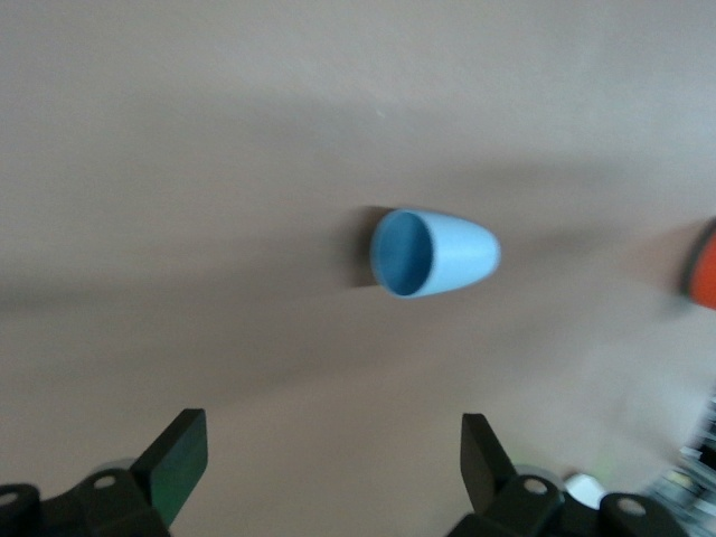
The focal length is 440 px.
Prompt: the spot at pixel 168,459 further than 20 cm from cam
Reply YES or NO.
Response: NO.

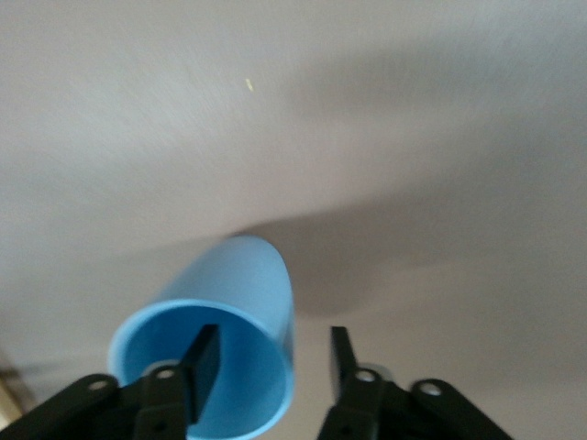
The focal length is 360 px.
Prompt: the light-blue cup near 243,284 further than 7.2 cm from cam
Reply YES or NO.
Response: YES.

